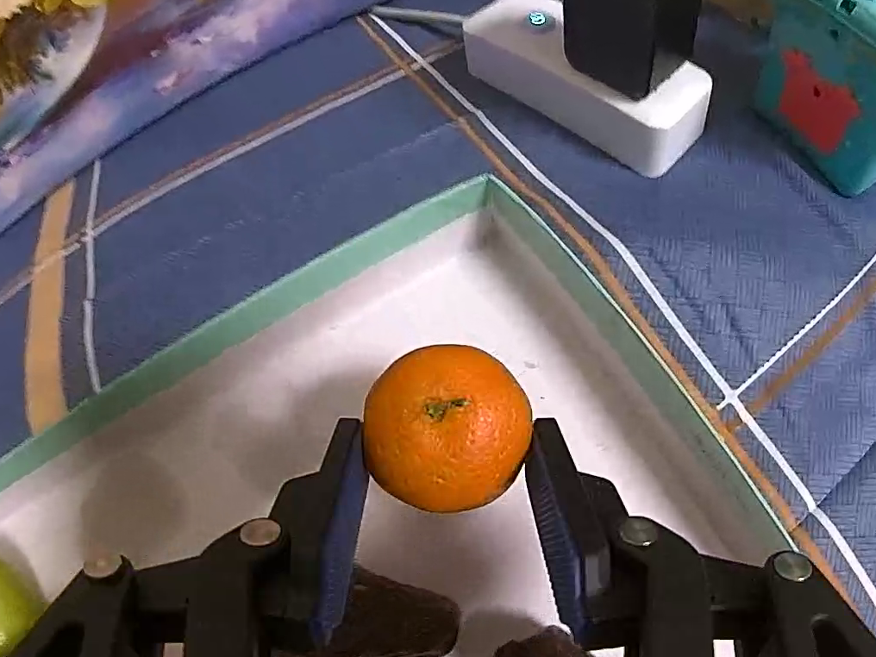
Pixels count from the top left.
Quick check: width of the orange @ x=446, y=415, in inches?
about 1.4 inches
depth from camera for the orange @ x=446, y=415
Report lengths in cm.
about 10.5 centimetres
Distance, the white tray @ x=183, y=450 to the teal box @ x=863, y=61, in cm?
about 28.7 centimetres
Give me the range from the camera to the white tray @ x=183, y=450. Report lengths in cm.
about 16.8 centimetres
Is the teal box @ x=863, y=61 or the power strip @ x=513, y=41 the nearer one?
the teal box
